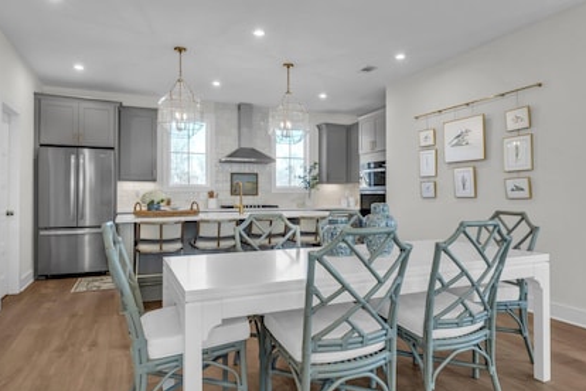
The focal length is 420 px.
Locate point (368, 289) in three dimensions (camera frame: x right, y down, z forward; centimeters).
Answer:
(36, 44, 197)

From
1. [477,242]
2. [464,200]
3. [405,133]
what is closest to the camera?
[477,242]

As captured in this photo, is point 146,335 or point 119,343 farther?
point 119,343

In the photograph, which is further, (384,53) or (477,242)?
(384,53)

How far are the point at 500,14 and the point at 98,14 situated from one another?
11.6 ft

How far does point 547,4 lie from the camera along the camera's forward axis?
338cm

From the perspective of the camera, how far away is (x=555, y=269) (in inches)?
143

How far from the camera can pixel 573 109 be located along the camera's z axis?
345cm

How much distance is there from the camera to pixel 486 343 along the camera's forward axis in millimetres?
2489

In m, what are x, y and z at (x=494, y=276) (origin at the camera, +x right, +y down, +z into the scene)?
(1.04, 0.42, 2.11)

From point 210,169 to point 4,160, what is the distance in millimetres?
3038

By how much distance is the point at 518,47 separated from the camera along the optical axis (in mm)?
3919

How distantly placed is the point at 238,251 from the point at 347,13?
2302 millimetres

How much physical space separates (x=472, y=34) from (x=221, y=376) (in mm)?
3791

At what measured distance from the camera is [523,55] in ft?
12.7

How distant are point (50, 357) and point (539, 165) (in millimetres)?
4264

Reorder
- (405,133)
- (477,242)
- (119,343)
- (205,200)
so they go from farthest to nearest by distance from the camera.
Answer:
(205,200)
(405,133)
(119,343)
(477,242)

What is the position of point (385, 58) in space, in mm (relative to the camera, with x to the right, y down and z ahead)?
(1094, -1606, 4827)

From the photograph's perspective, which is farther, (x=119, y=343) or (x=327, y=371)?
(x=119, y=343)

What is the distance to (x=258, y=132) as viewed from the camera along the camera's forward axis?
24.8 feet

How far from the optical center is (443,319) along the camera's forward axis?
2060mm

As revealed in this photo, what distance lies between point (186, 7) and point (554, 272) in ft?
12.9

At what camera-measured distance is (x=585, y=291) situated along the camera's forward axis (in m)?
3.40
